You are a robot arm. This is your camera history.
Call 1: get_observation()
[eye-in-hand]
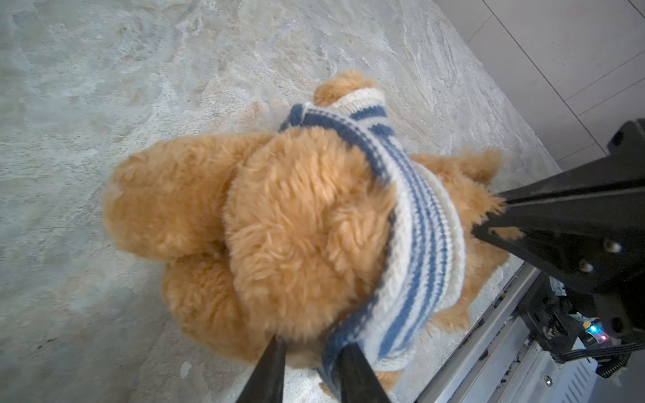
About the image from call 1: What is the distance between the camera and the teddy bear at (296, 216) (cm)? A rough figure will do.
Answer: approximately 9 cm
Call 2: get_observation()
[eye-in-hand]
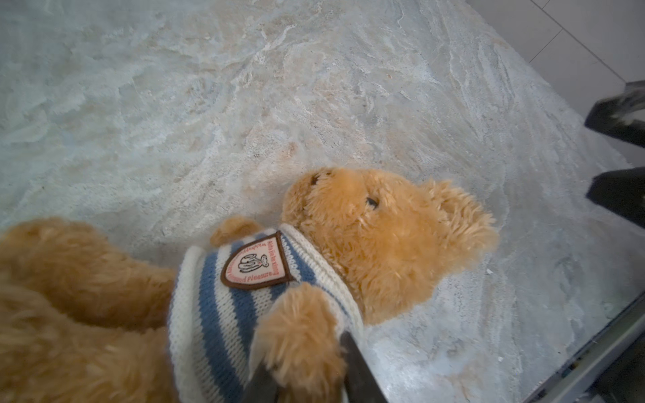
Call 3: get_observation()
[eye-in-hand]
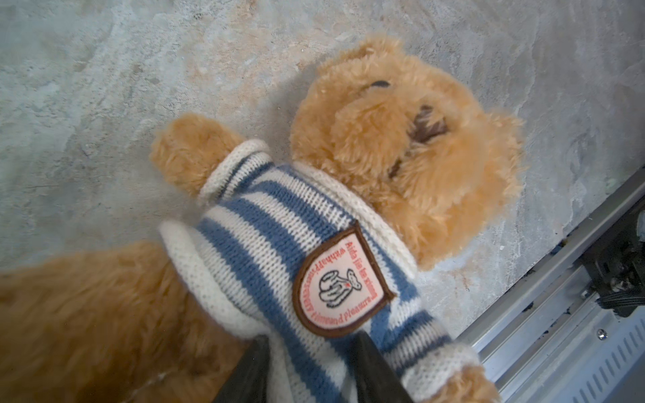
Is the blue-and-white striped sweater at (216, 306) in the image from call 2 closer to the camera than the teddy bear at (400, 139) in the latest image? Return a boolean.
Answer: false
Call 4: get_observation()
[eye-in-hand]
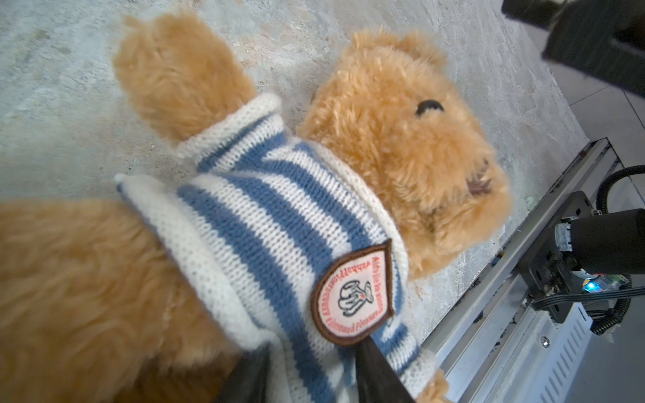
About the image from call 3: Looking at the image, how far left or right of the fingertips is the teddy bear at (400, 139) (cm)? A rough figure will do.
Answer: right by 4 cm
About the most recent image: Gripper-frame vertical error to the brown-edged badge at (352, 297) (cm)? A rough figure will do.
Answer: up by 3 cm
